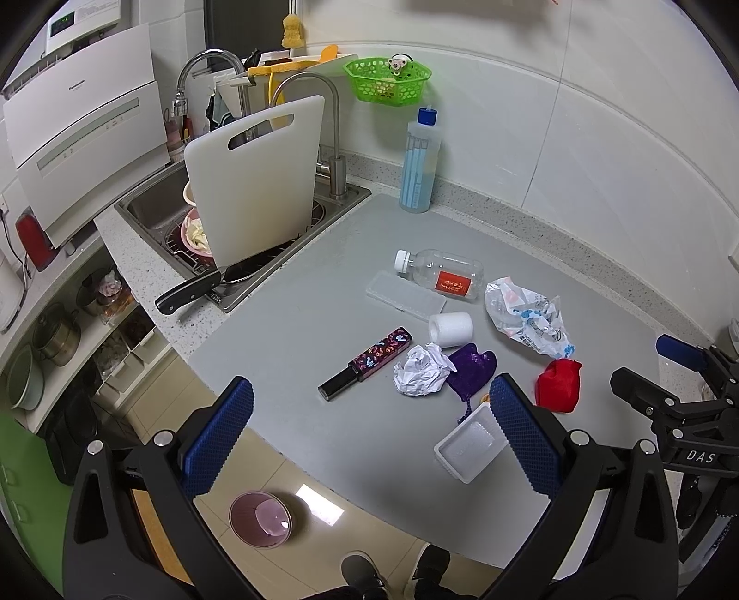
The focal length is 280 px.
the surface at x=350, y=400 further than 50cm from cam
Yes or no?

no

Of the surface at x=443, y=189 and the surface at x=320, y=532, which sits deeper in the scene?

The surface at x=320, y=532 is further.

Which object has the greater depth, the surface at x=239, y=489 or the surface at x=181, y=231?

Probably the surface at x=239, y=489.

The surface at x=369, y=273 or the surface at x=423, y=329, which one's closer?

The surface at x=423, y=329, I think.

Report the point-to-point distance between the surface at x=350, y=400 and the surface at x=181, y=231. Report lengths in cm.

Around 50.9cm.

